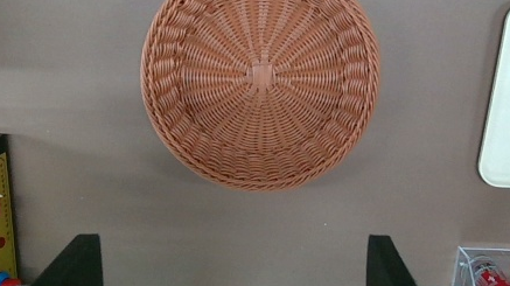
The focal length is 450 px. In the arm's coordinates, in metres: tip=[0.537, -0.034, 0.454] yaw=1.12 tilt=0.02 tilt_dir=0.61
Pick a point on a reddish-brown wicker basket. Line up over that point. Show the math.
Reddish-brown wicker basket: at (259, 70)
Spot straight below the gripper: (253, 77)
Gap right in the picture ≈ 0.009 m
Gap up in the picture ≈ 0.010 m
Picture right, in the arm's axes = (cos(yaw), sin(yaw)) = (cos(1.12), sin(1.12)) = (0.436, 0.900)
Picture up, in the arm's axes = (-sin(yaw), cos(yaw)) = (-0.900, 0.436)
Move = gap right · picture right + gap up · picture up = 0.009 · (0.436, 0.900) + 0.010 · (-0.900, 0.436) = (-0.005, 0.012) m
New position = tip + move = (0.537, -0.034) + (-0.005, 0.012) = (0.532, -0.022) m
Distance to move = √((-0.005)² + 0.012²) = 0.013 m
Lined up before the move (within 0.02 m)? 0.013 < 0.02, so yes
